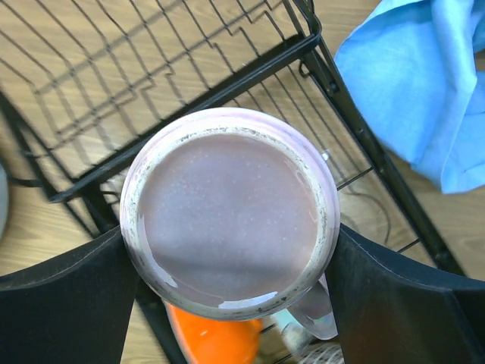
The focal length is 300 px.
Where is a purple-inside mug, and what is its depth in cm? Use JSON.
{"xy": [229, 212], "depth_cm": 10.8}
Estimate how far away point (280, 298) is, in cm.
11.0
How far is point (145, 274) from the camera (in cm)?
11.4
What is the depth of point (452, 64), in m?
0.238
